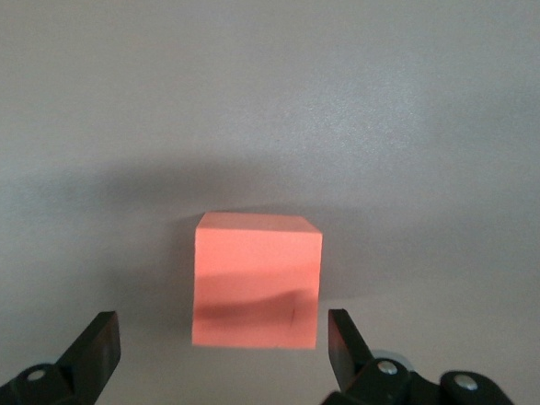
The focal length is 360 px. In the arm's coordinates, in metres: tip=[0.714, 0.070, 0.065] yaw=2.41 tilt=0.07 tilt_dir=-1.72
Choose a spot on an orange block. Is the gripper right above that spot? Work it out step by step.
Orange block: pixel (258, 281)
Spot straight below the gripper: (226, 304)
Offset right in the image ≈ 0.015 m
Offset up in the image ≈ 0.012 m
Image right, in the arm's axes = (cos(yaw), sin(yaw)) = (cos(2.41), sin(2.41)) = (-0.744, 0.668)
Image up, in the arm's axes = (-sin(yaw), cos(yaw)) = (-0.668, -0.744)
Move = offset right * image right + offset up * image up = 0.015 * (-0.744, 0.668) + 0.012 * (-0.668, -0.744) = (-0.019, 0.001) m
Target = tip + move = (0.714, 0.070) + (-0.019, 0.001) = (0.695, 0.071) m
Length of the move = sqrt((-0.019)^2 + 0.001^2) = 0.019 m
Lined up (within 0.02 m)? 0.019 < 0.02, so yes
